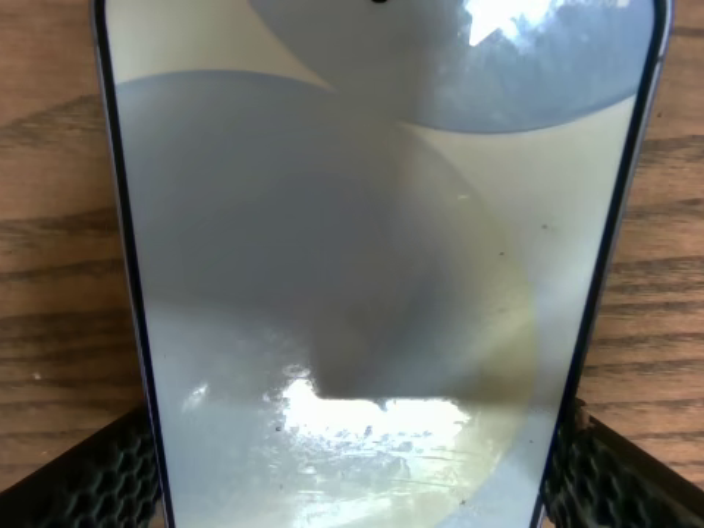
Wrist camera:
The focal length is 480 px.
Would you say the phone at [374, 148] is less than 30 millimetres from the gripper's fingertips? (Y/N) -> N
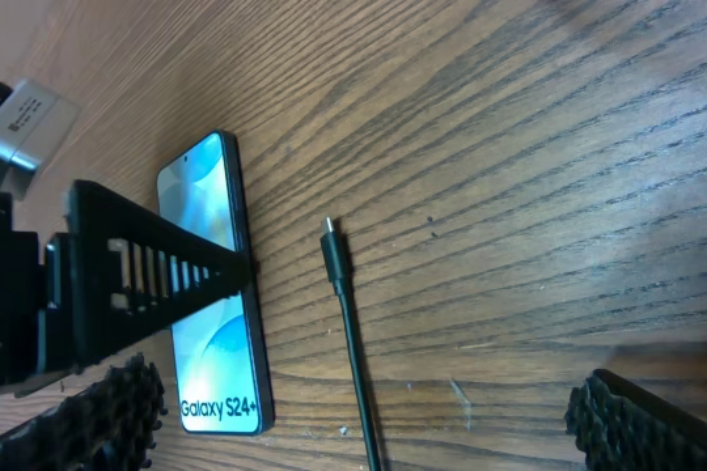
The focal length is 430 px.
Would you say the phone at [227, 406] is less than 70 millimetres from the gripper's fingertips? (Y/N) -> N
